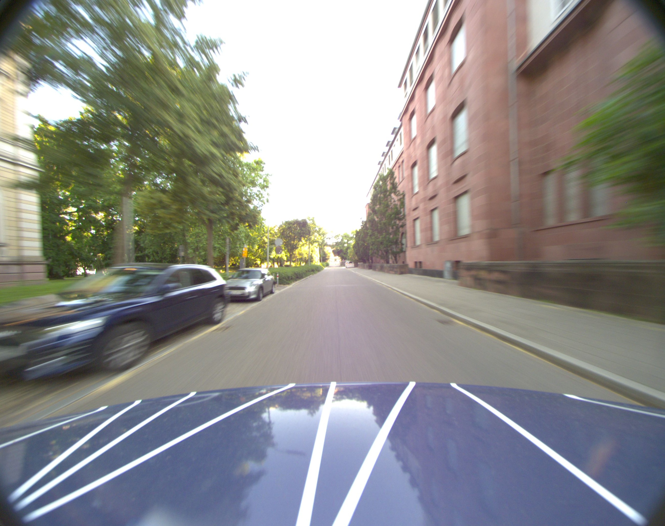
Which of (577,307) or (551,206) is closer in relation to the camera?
(577,307)

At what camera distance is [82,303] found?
3.92m

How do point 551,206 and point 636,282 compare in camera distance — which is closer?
point 636,282

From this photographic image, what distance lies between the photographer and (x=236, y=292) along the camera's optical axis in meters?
9.62

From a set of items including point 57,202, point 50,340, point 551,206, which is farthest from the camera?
point 57,202

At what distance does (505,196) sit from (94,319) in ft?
44.0

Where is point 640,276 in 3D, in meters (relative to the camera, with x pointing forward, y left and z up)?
(4.44, -5.84, -0.22)

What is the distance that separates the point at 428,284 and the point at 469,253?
2840mm

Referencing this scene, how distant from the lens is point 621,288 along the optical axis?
477cm

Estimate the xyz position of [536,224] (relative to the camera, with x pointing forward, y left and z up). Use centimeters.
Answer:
(1023, -887, 181)

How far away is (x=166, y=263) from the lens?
56.7 metres

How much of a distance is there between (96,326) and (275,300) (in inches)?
312

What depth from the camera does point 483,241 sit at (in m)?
10.5

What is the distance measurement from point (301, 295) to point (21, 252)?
17.8 metres

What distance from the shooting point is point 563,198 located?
9.18 m

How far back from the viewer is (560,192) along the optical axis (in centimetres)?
916

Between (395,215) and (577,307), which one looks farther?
(395,215)

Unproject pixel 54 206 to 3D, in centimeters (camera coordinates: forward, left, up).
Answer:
(3414, 4085, 859)

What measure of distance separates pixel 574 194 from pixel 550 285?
17.5 feet

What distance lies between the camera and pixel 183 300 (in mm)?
4993

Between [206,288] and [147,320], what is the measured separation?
2.10 m

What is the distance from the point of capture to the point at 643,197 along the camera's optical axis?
5.24m

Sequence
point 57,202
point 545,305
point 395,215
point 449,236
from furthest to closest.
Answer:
1. point 57,202
2. point 395,215
3. point 449,236
4. point 545,305
